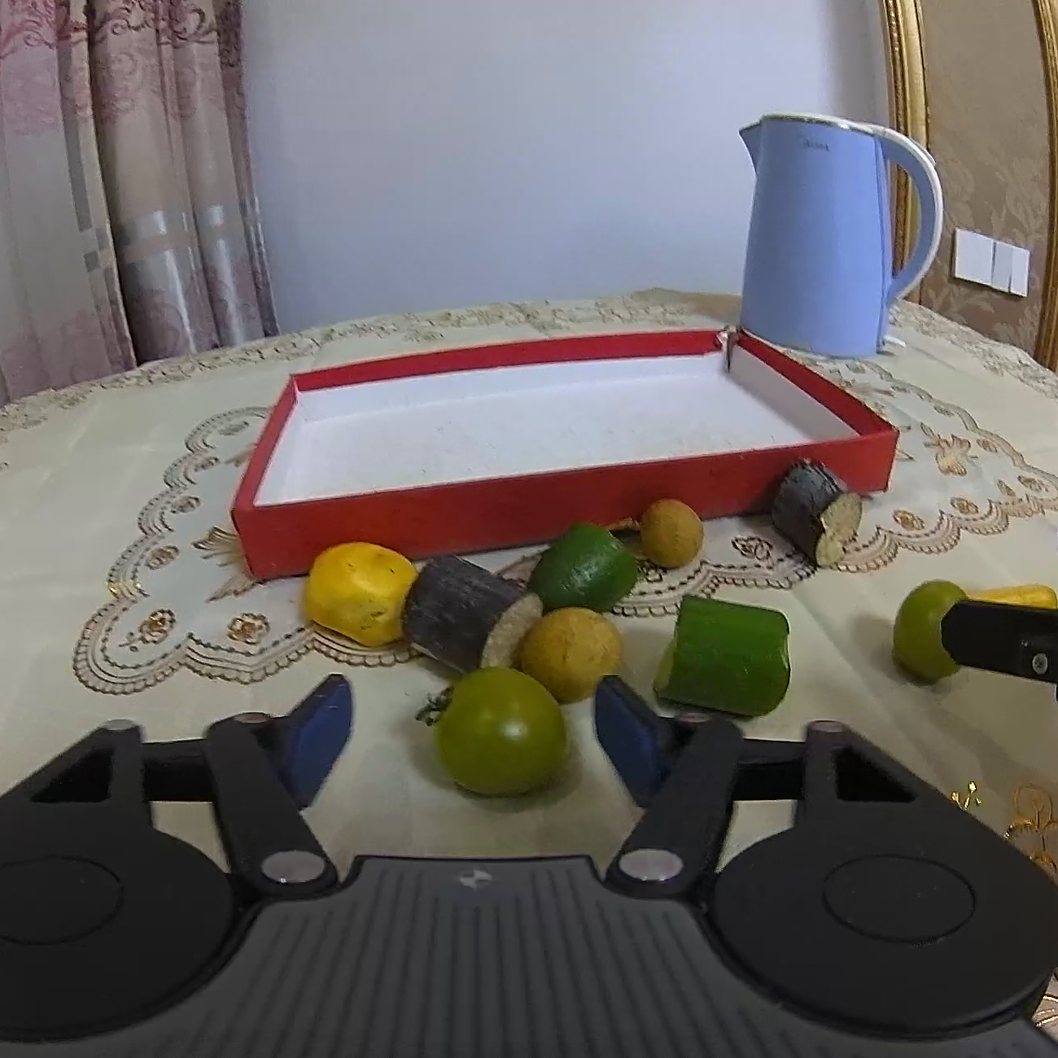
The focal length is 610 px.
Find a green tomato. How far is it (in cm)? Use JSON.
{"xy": [502, 730], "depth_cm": 14.5}
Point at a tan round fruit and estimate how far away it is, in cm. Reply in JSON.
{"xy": [570, 651], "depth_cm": 17.6}
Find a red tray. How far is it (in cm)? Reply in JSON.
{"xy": [560, 505], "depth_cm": 23.8}
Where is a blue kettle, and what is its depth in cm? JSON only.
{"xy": [815, 243], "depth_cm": 43.8}
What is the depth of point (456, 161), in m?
1.025
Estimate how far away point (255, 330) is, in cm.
107.4
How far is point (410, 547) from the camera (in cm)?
24.1
